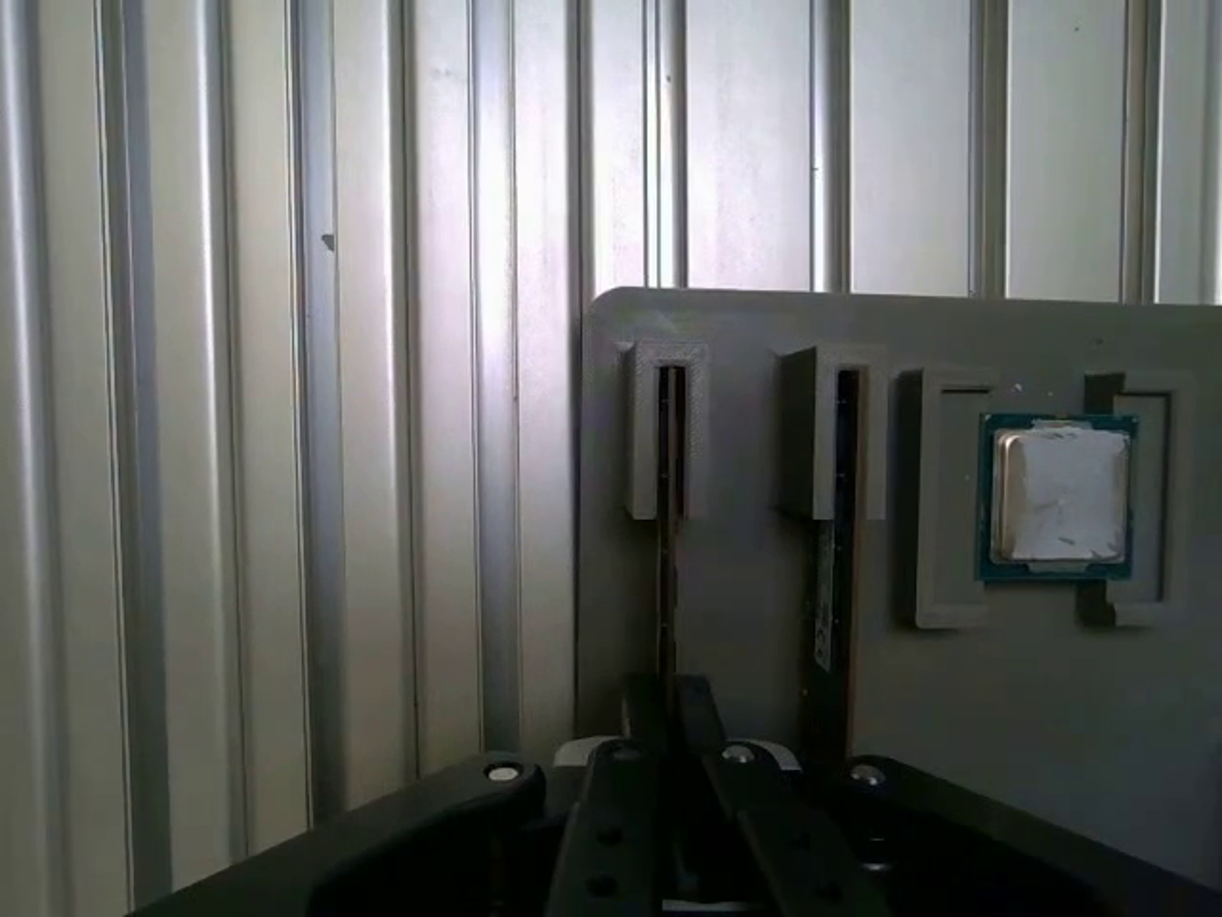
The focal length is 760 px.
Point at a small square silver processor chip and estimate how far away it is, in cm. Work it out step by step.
Position in the image: (1058, 472)
Endpoints: (1057, 565), (1063, 425)
Apparent span = √((1063 − 1057)² + (565 − 425)²) = 140 px
Real span ≈ 3.1 cm
Depth = focal length × real span ÷ apparent span = 760 × 3.1 ÷ 140 = 16.8 cm
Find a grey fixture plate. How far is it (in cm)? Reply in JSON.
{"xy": [1066, 698], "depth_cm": 17.9}
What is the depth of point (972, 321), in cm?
17.3
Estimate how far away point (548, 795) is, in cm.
10.9
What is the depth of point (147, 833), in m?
0.17
